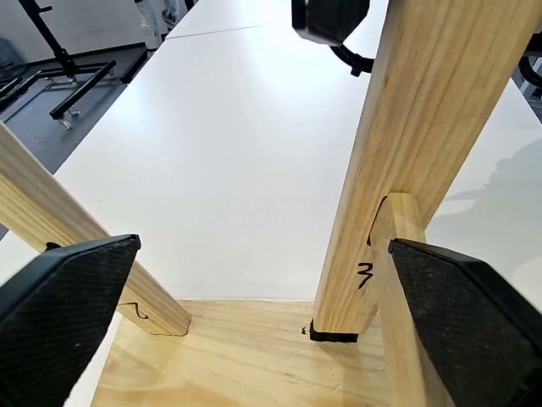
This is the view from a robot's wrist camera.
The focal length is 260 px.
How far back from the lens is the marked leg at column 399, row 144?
3.3in
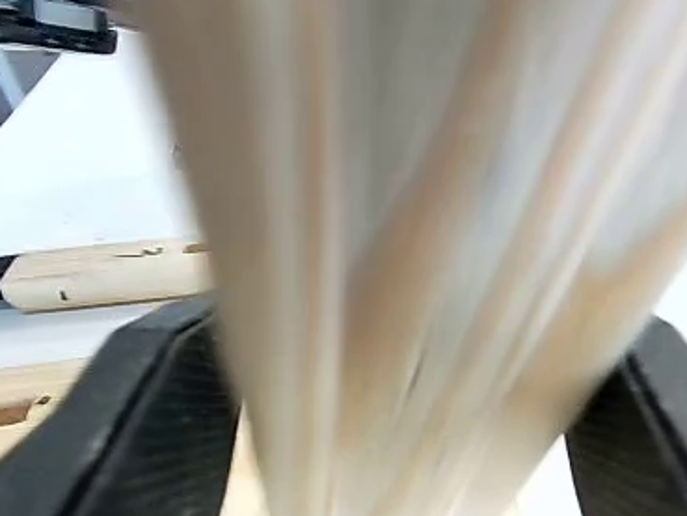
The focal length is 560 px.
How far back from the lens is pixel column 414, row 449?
2.8in
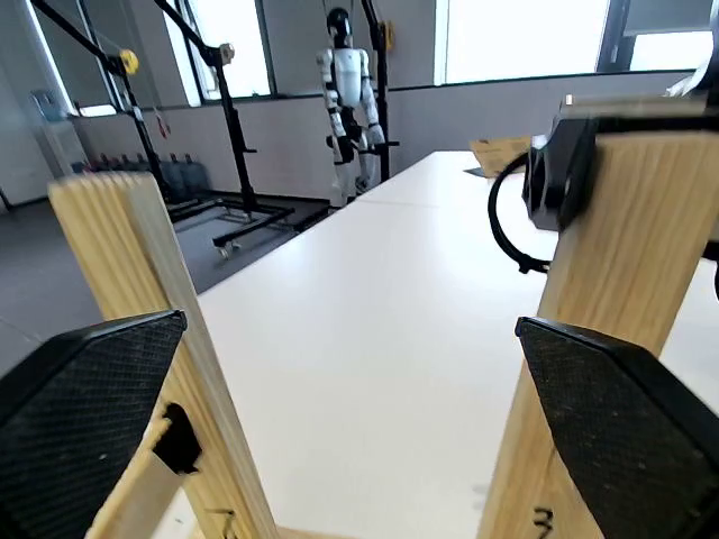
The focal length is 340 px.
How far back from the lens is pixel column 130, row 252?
4.7in
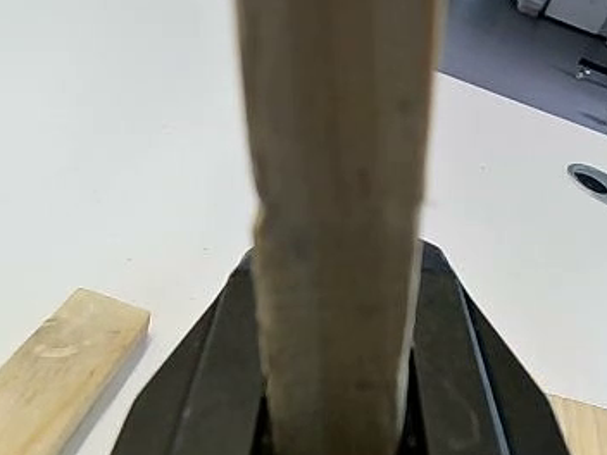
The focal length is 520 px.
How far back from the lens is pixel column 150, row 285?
7.9in
